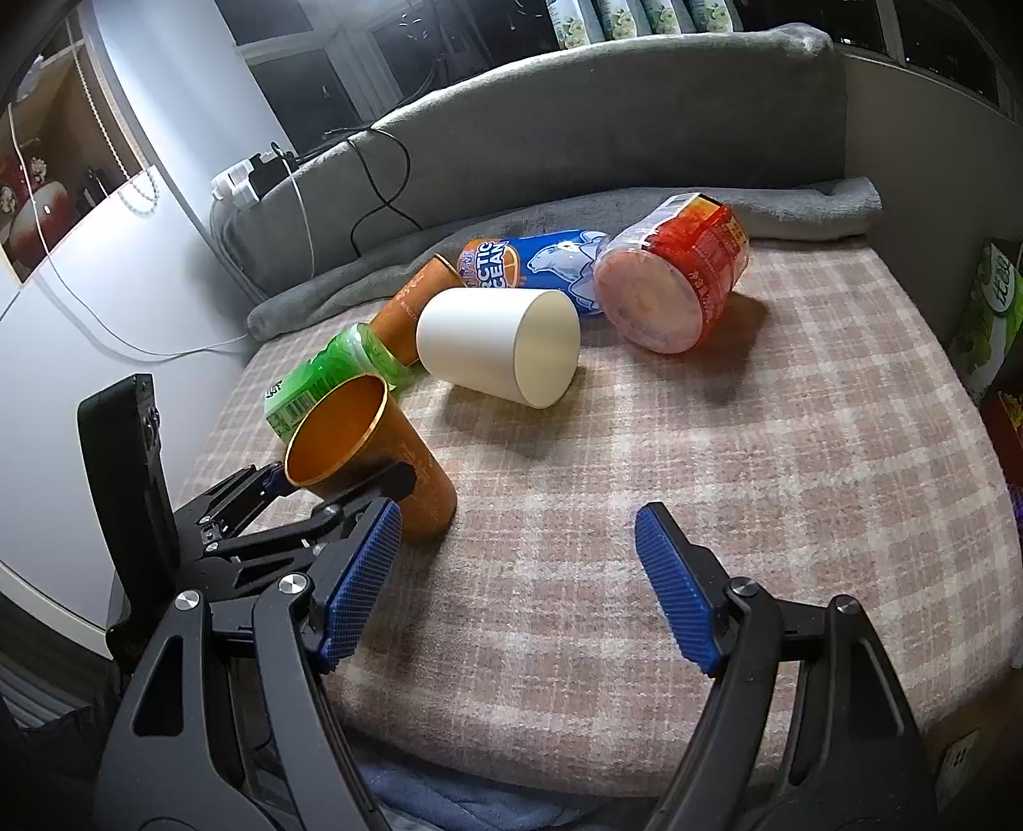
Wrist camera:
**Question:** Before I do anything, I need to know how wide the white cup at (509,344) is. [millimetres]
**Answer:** Roughly 66 mm.

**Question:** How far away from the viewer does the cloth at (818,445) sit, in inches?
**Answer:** Roughly 6.7 in.

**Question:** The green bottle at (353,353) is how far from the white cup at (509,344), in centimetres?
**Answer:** Roughly 14.3 cm.

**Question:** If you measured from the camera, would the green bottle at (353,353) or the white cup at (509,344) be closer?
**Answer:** The white cup.

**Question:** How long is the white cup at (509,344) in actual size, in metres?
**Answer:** Roughly 0.110 m.

